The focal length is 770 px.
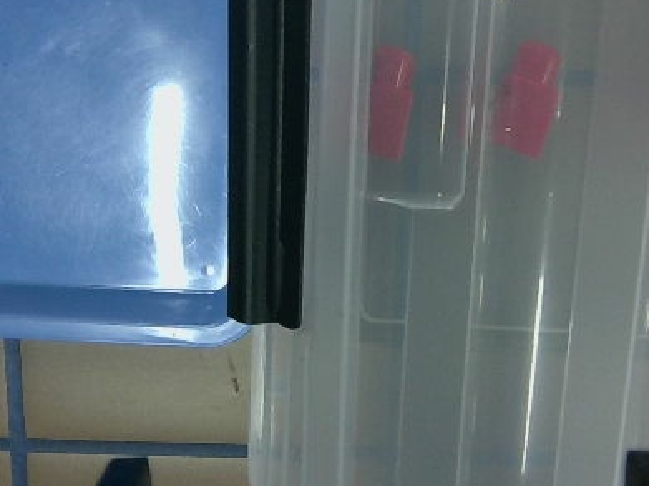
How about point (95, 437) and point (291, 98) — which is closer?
point (291, 98)

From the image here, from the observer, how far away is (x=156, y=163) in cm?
44.6

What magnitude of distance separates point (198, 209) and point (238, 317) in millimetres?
190

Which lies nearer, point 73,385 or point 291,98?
point 291,98

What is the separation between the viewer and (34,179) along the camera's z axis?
0.450m

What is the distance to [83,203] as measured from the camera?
453 mm

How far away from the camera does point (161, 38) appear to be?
1.403 ft

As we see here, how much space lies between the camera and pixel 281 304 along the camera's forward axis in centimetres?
27.1

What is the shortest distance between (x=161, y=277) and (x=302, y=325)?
0.674 feet

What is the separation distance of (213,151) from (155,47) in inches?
2.65

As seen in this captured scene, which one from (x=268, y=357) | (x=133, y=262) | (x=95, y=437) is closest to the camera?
(x=268, y=357)

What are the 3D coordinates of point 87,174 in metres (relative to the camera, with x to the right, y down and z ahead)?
(-0.139, -0.040, 0.449)

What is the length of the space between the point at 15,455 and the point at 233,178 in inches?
12.81

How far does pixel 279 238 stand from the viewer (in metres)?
0.267

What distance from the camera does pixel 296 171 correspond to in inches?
10.28

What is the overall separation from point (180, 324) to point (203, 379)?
0.049 meters

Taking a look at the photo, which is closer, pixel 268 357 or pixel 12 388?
pixel 268 357

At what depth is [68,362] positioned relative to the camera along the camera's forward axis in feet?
1.578

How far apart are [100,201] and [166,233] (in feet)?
0.141

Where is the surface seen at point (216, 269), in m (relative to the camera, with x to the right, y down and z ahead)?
(-0.065, 0.016, 0.463)

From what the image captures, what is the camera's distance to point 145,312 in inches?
17.96

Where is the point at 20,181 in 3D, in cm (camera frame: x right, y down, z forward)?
(-17.8, -3.6, 45.0)

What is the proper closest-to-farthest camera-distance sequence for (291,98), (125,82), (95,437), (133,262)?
(291,98) → (125,82) → (133,262) → (95,437)
